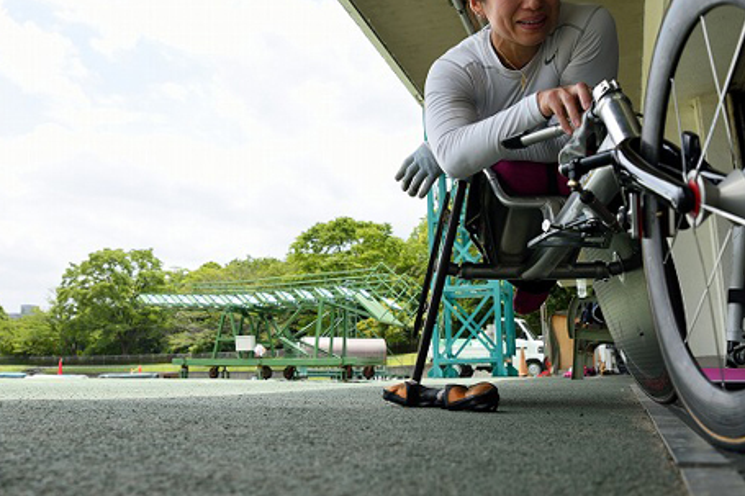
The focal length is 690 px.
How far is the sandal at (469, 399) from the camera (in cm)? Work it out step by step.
Opposite edges: (439, 397), (500, 397)
Physical size ≈ 14.8 cm
Size in the image = 500 - 439 = 61 px
Distance = focal length * physical size / size in the image = 690 * 14.8 / 61 = 167.4 cm
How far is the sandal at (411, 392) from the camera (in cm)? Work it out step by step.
Opposite edges: (382, 394), (440, 394)
Physical size ≈ 15.6 cm
Size in the image = 440 - 382 = 58 px
Distance = focal length * physical size / size in the image = 690 * 15.6 / 58 = 185.6 cm
